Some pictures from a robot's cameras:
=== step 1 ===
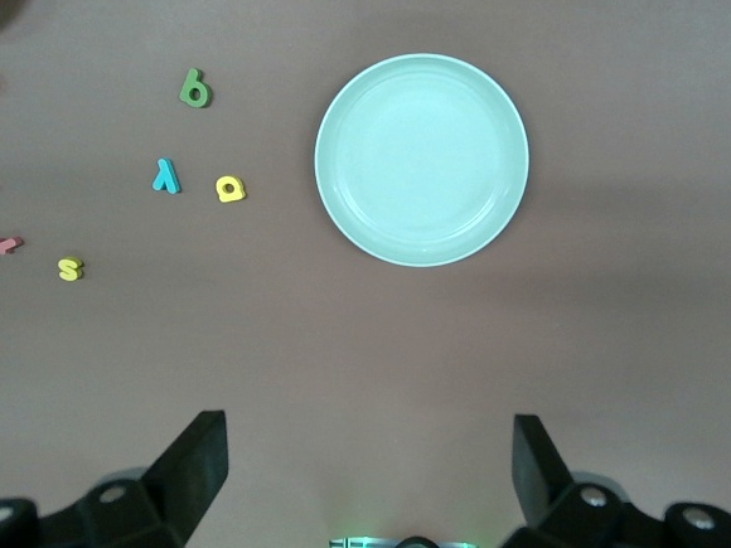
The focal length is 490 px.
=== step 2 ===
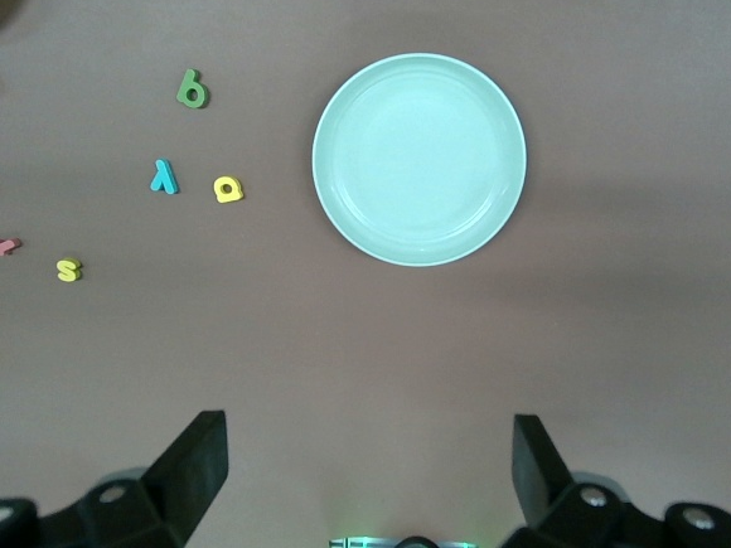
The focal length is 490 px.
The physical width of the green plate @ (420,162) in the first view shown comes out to 0.198 m.
